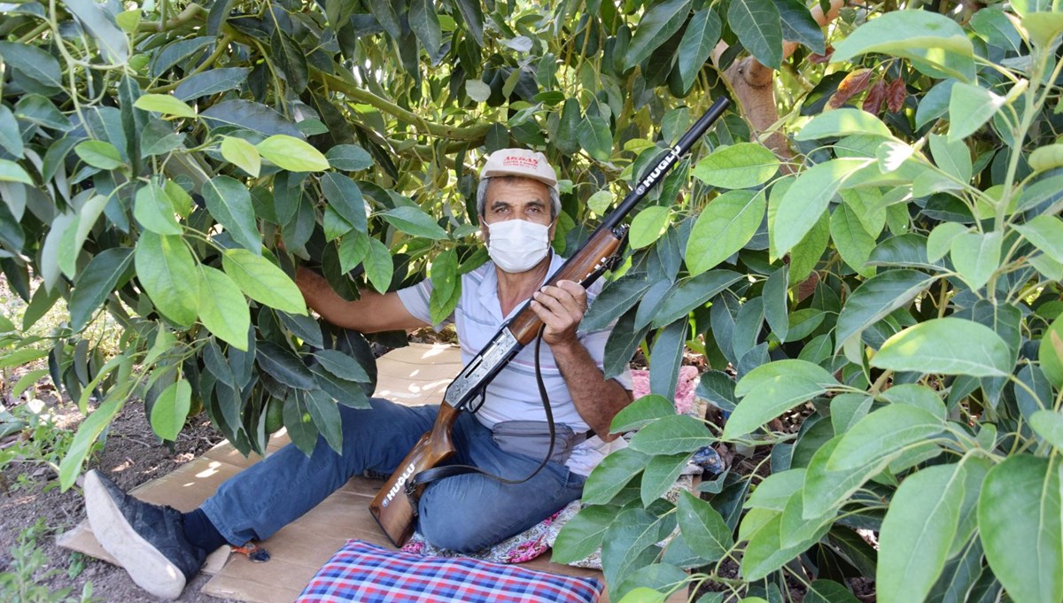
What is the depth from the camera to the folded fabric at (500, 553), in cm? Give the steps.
Opposite edges: (402, 547), (555, 523)
Physical size across the line of sight ≈ 38.3 cm
Apparent size = sqrt((555 - 402)^2 + (547 - 523)^2) = 155 px
Focal length ≈ 820 px
Depth = focal length * physical size / apparent size = 820 * 38.3 / 155 = 202.6 cm
